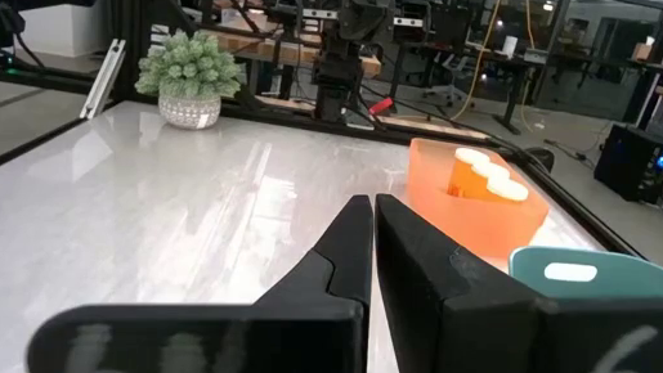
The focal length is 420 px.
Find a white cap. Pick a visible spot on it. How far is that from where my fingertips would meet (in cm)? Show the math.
Where the fingertips would meet: pixel (378, 217), depth: about 10.9 cm
White cap: pixel (504, 187), depth: about 49.7 cm
Forward = object depth - fingertip depth = 49.7 - 10.9 = 38.8 cm
Right of the fingertips: about 18.6 cm
Down from the fingertips: about 3.1 cm
Total distance = sqrt(forward^2 + right^2 + down^2) = sqrt(38.8^2 + 18.6^2 + 3.1^2) = 43.1 cm
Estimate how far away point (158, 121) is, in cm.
64.5
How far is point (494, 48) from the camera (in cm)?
397.9
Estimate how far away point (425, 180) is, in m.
0.489
